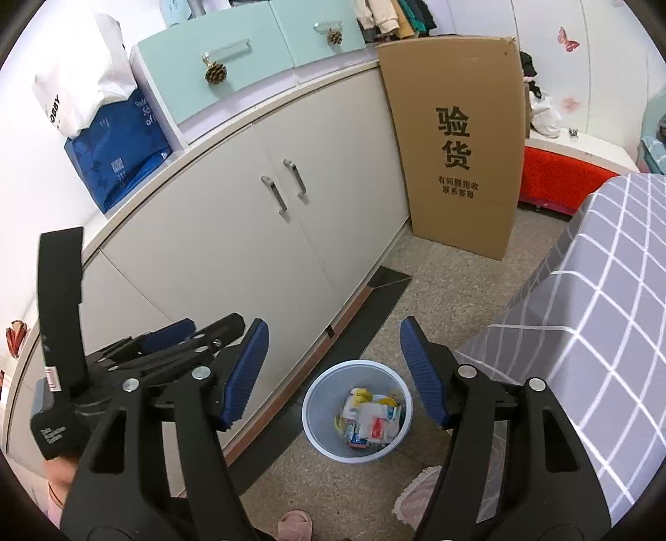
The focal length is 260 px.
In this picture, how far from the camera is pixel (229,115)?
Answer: Roughly 50.2 centimeters from the viewpoint.
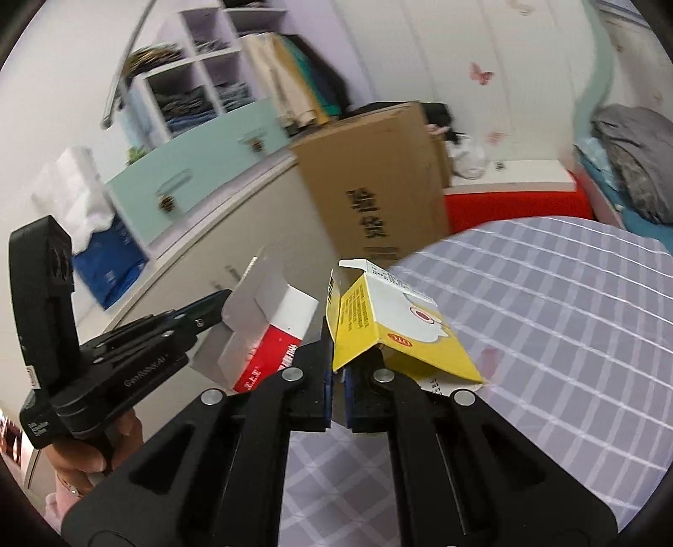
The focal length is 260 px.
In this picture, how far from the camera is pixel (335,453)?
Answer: Roughly 17.4 centimeters from the viewpoint.
